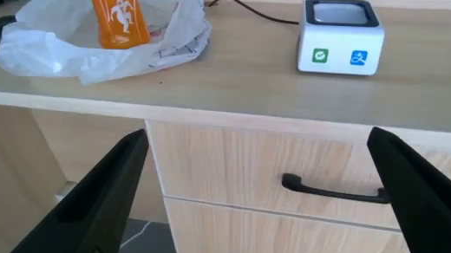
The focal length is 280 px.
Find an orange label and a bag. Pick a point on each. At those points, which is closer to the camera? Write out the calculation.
Orange label: pixel (123, 27), depth ≈ 36.7 cm
Bag: pixel (48, 48), depth ≈ 28.9 cm
Depths: 28.9 < 36.7
Closer: bag
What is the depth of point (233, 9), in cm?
62.5
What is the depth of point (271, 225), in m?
0.406
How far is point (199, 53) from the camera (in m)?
0.406
